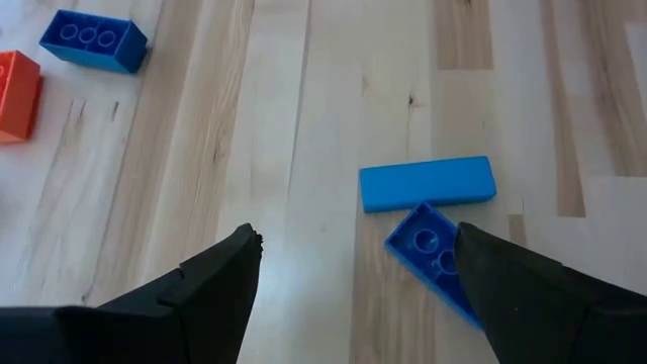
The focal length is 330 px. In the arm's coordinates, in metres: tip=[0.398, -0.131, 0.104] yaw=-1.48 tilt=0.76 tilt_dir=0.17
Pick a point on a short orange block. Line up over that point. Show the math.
Short orange block: at (21, 82)
Where the gripper would land: (355, 279)
Gap right in the image ≈ -0.238 m
Gap up in the image ≈ 0.137 m
Image right, in the arm's axes = (cos(yaw), sin(yaw)) = (cos(-1.48), sin(-1.48)) = (0.091, -0.996)
Image up, in the arm's axes = (-sin(yaw), cos(yaw)) = (0.996, 0.091)
Move = gap right × image right + gap up × image up = -0.238 × (0.091, -0.996) + 0.137 × (0.996, 0.091) = (0.115, 0.250) m
New position = tip + move = (0.398, -0.131) + (0.115, 0.250) = (0.513, 0.119) m
Distance to move = √(0.115² + 0.250²) = 0.275 m
Lined up already (within 0.02 m)? 0.275 ≥ 0.02, so no
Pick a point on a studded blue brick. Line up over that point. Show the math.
Studded blue brick: at (99, 41)
Where the gripper would land: (355, 279)
Gap right in the image ≈ -0.178 m
Gap up in the image ≈ 0.162 m
Image right, in the arm's axes = (cos(yaw), sin(yaw)) = (cos(-1.48), sin(-1.48)) = (0.091, -0.996)
Image up, in the arm's axes = (-sin(yaw), cos(yaw)) = (0.996, 0.091)
Move = gap right × image right + gap up × image up = -0.178 × (0.091, -0.996) + 0.162 × (0.996, 0.091) = (0.145, 0.192) m
New position = tip + move = (0.398, -0.131) + (0.145, 0.192) = (0.543, 0.061) m
Distance to move = √(0.145² + 0.192²) = 0.241 m
Lined up already (within 0.02 m)? 0.241 ≥ 0.02, so no
